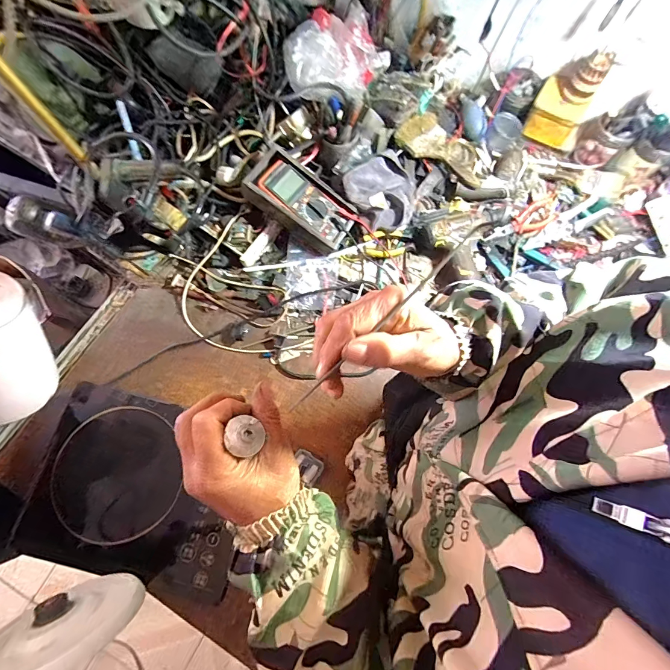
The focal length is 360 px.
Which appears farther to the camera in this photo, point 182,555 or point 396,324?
point 182,555

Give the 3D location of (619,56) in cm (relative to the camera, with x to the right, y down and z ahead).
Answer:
(56.2, -54.9, 70.3)

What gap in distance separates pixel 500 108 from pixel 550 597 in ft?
3.060

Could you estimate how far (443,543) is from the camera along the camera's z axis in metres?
0.271

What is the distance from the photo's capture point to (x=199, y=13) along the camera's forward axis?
2.399 feet

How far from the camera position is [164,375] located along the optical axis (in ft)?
2.251

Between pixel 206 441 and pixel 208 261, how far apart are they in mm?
555

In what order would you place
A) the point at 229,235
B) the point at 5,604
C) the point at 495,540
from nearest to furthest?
the point at 495,540, the point at 229,235, the point at 5,604

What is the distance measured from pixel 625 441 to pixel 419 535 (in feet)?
0.575

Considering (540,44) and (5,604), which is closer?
(540,44)

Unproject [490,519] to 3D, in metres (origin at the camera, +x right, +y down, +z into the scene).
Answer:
(0.099, 0.117, 0.227)

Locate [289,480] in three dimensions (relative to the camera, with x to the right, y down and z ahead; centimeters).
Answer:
(-3.7, 11.8, 28.8)

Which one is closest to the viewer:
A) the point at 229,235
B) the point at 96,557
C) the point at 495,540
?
the point at 495,540

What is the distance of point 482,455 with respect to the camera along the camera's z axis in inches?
10.72

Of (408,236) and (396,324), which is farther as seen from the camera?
(408,236)

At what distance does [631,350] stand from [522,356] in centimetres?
7.6

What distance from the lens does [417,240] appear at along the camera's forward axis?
0.735 m

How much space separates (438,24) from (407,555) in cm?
107.4

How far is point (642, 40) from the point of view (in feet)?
2.166

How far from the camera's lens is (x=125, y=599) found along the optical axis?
1.327 feet

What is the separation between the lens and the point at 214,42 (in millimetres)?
740

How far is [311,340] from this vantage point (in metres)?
0.714

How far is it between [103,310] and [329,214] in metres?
0.507
